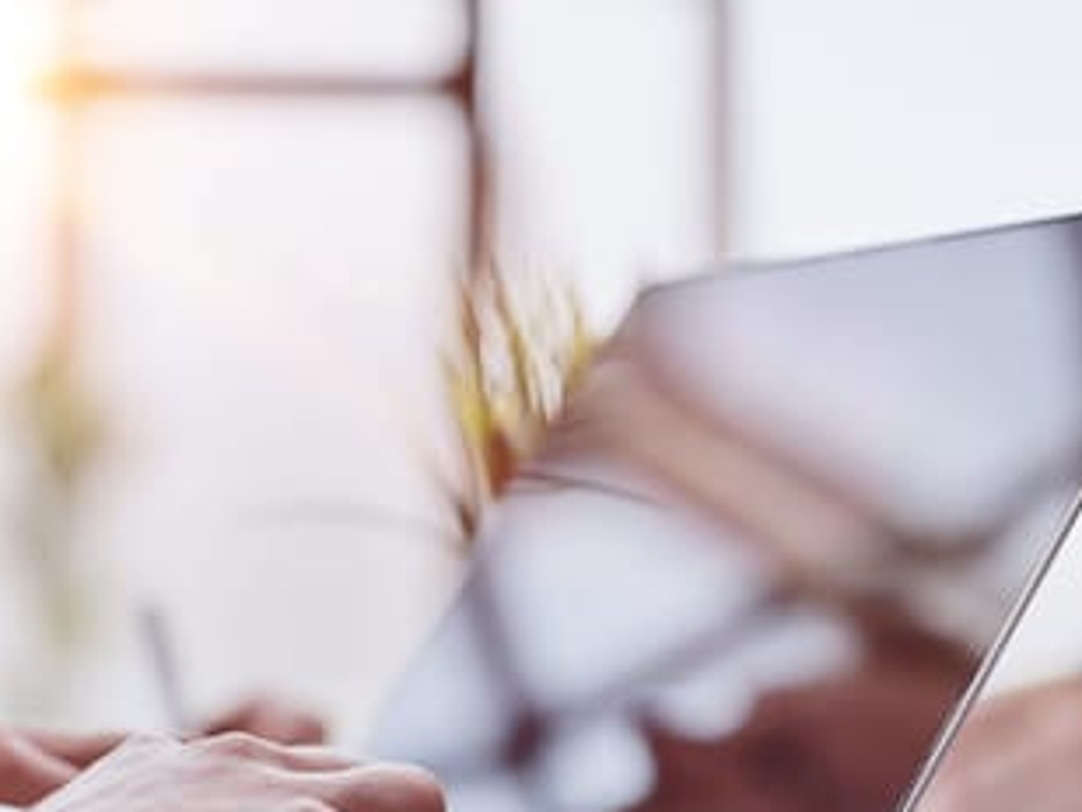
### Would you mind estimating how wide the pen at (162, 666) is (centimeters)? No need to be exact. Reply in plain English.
Width-wise, the pen at (162, 666) comes in at 1 cm.

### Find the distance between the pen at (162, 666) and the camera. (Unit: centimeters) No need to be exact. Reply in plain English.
The distance from the camera to the pen at (162, 666) is 147 cm.

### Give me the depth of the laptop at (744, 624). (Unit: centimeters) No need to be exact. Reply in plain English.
The depth of the laptop at (744, 624) is 110 cm.

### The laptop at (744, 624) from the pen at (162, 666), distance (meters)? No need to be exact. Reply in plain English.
The estimated distance from the pen at (162, 666) to the laptop at (744, 624) is 0.42 m.

